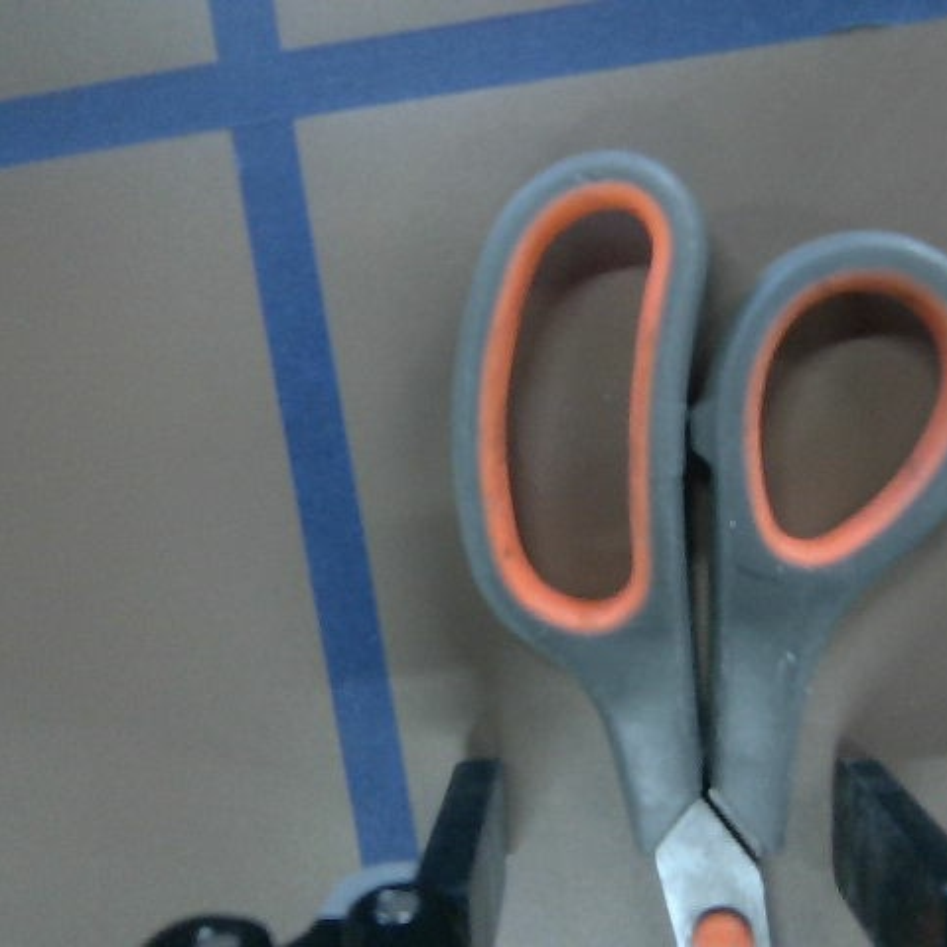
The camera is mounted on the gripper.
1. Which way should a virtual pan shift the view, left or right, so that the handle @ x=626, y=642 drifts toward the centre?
Right
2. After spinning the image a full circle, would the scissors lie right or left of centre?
Right
